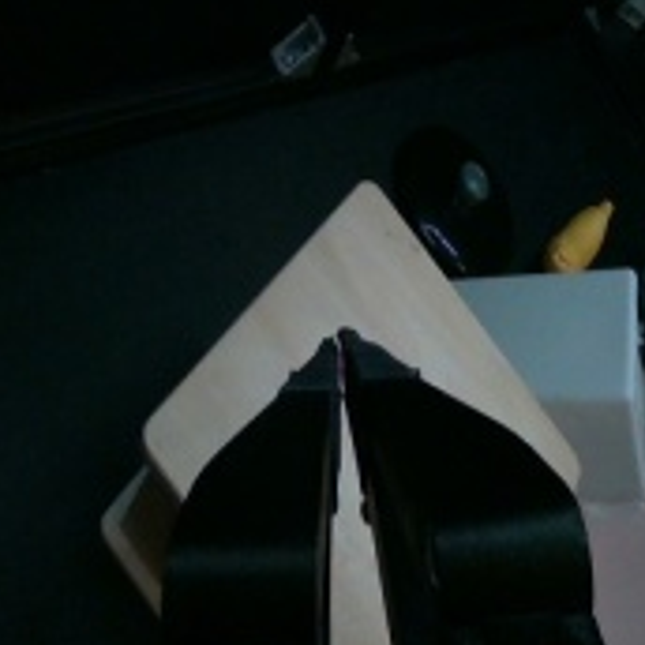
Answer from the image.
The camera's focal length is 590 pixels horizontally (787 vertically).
[request] Please tell me the depth of the point at (571, 586) as seen from the camera.
A: 0.07 m
B: 0.14 m
C: 0.04 m
D: 0.02 m
[reply] A: 0.07 m
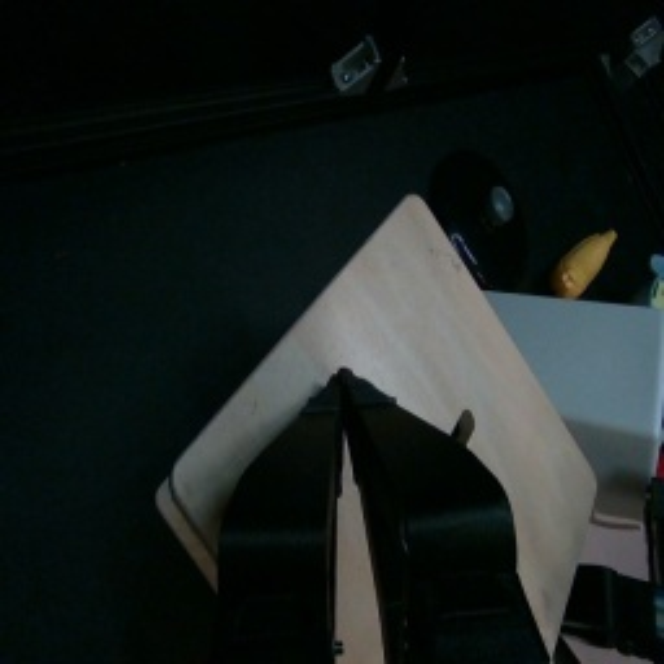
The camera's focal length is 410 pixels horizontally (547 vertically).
[request] Please tell me the depth of the point at (418, 538) as seen from the camera.
A: 0.26 m
B: 0.14 m
C: 0.07 m
[reply] C: 0.07 m
